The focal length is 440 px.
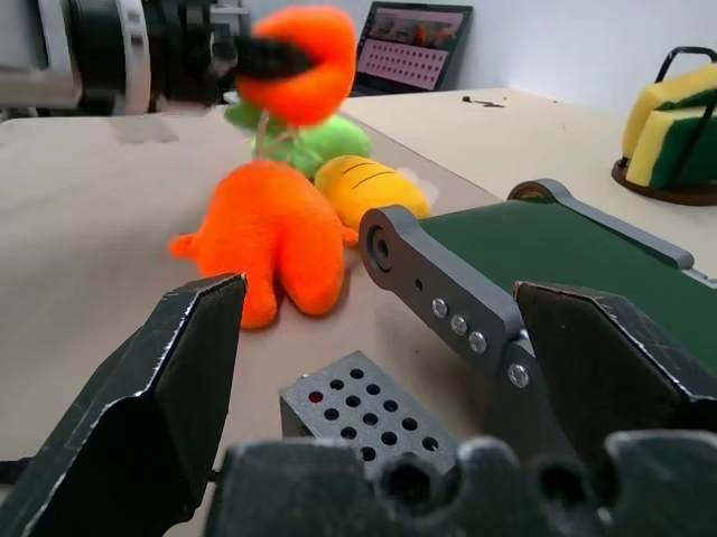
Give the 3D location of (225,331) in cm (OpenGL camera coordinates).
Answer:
(-2.5, -1.3, -8.7)

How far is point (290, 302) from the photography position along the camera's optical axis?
26.3 centimetres

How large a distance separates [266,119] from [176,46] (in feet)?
0.289

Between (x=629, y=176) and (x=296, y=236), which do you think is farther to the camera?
(x=629, y=176)

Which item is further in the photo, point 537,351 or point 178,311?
point 537,351

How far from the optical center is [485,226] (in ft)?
0.736

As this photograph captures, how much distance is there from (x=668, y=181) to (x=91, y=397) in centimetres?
52.9

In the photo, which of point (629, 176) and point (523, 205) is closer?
point (523, 205)

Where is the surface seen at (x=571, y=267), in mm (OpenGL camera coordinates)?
(96, 0, -192)

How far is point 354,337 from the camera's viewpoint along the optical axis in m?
0.241

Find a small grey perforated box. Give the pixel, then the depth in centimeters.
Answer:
[365, 414], 16.4 centimeters

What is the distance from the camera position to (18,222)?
12.57 inches

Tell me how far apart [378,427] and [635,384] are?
108mm

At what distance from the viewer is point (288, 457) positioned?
0.160 feet

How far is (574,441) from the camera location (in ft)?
0.264

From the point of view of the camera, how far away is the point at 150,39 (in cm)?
22.9

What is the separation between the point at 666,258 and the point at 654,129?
11.35 inches

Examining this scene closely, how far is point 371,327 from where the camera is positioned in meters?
0.249
